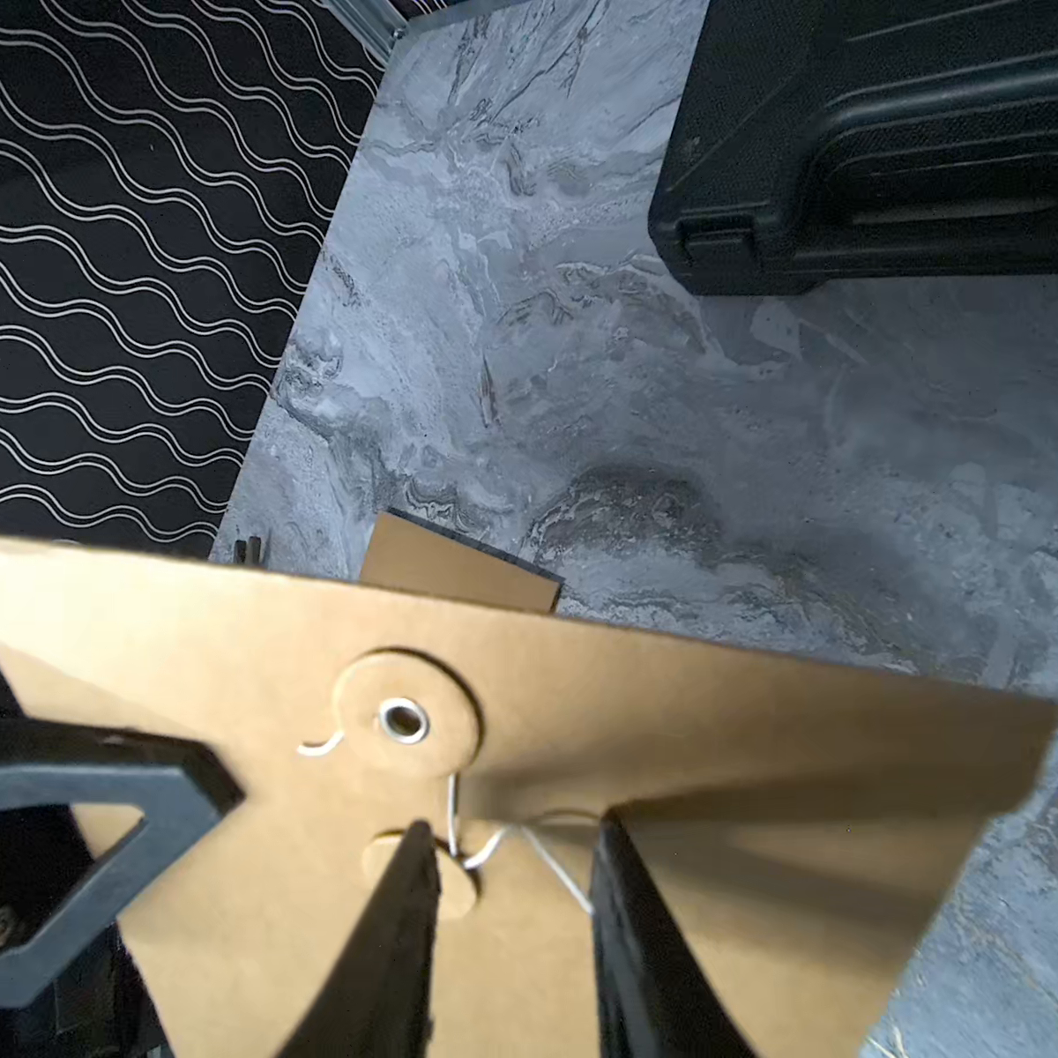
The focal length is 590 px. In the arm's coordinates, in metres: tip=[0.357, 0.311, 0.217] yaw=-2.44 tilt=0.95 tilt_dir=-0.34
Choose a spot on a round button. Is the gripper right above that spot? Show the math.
Round button: at (404, 707)
Spot straight below the gripper: (520, 855)
Error right in the picture ≈ -0.006 m
Error up in the picture ≈ 0.021 m
Picture right, in the arm's axes = (cos(yaw), sin(yaw)) = (cos(-2.44), sin(-2.44)) = (-0.764, -0.645)
Picture up, in the arm's axes = (-sin(yaw), cos(yaw)) = (0.645, -0.764)
Move = error right × picture right + error up × picture up = -0.006 × (-0.764, -0.645) + 0.021 × (0.645, -0.764) = (0.018, -0.012) m
New position = tip + move = (0.357, 0.311) + (0.018, -0.012) = (0.375, 0.299) m
Distance to move = √(0.018² + (-0.012)²) = 0.022 m
Lined up (within 0.02 m)? 0.022 ≥ 0.02, so no
